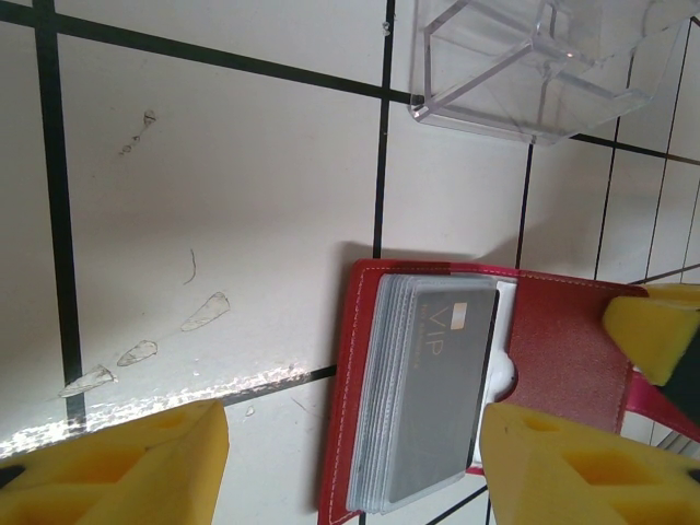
Identify the one closer to the camera: the grey VIP card at (443, 373) or the point at (205, 282). -> The point at (205, 282).
How much distance separates the camera from the credit cards at (377, 416)? Roughly is fine. -> 160 millimetres.
Estimate how far from the lens the point at (547, 342) is. Roughly is fine. -> 201 millimetres.
Along the viewing direction, how far away is the point at (261, 467)? Roughly is fine. -> 148 millimetres.
is the point at (92, 126) nearer to camera compared to the point at (24, 457) -> No.
Say how far the credit cards at (377, 416) is from the grey VIP card at (443, 373). Roughly is fine. -> 34 millimetres.
What's the distance between the point at (547, 342) and the point at (205, 282)? Roughly is fine. -> 157 millimetres.
